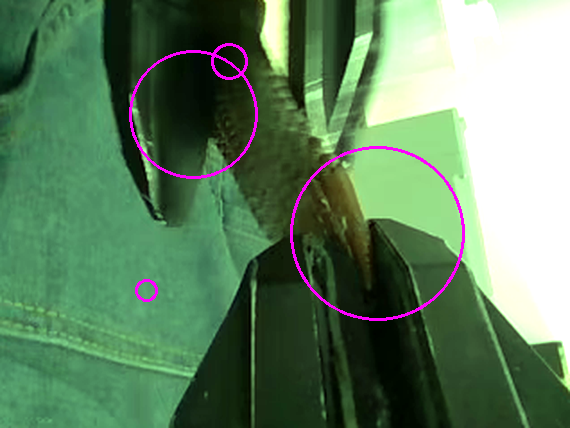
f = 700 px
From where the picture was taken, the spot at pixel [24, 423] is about 7.4 inches away.
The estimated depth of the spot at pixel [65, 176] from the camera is 9.3 inches.
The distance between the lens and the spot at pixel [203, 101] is 6.4 inches.
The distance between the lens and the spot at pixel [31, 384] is 7.7 inches.
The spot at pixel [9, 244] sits 8.0 inches from the camera.
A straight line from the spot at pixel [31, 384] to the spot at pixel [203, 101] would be 3.7 inches long.
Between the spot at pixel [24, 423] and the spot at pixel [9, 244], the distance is 2.0 inches.
